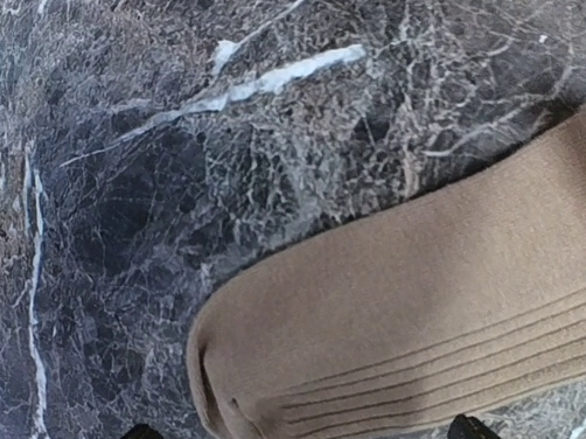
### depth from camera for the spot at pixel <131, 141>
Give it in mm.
~127 millimeters

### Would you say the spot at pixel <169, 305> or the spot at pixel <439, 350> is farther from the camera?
the spot at pixel <169, 305>

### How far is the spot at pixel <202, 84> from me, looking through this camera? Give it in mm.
~118 millimeters

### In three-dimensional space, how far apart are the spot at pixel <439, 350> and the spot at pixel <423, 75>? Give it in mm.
~79 millimeters

